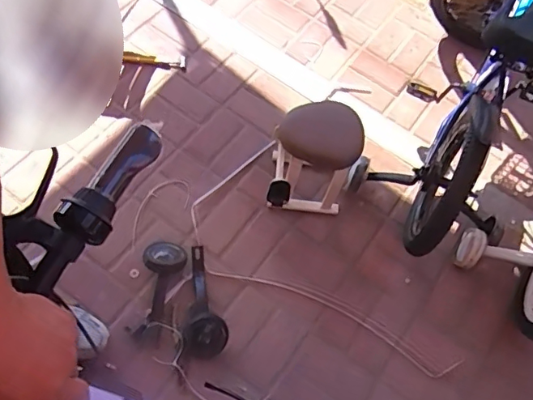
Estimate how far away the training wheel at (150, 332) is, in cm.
123.5
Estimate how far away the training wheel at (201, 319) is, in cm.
124.3
